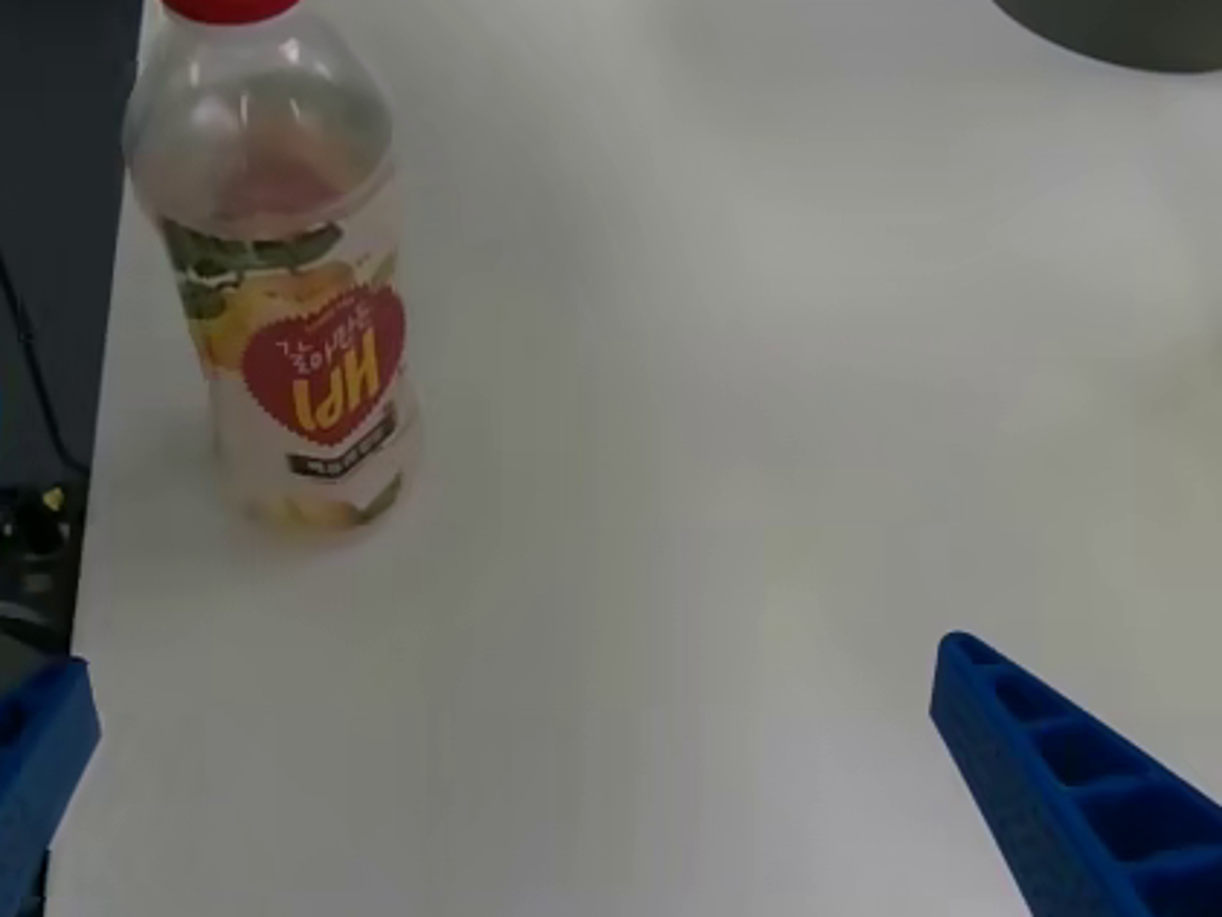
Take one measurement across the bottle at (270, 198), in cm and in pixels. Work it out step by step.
Actual span ≈ 5.9 cm
Edge pixels: (147, 209), (391, 189)
Span in the image = √((391 - 147)² + (209 - 189)²) = 245 px
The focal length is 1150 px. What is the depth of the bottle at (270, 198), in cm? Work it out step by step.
Depth = focal length · actual span / span in the image = 1150 · 5.9 / 245 = 27.7 cm
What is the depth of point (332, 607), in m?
0.36
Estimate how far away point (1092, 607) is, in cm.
36.9
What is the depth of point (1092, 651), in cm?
35.9
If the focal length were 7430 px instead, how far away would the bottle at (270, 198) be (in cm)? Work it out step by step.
Depth = focal length · actual span / span in the image = 7430 · 5.9 / 245 = 178.9 cm
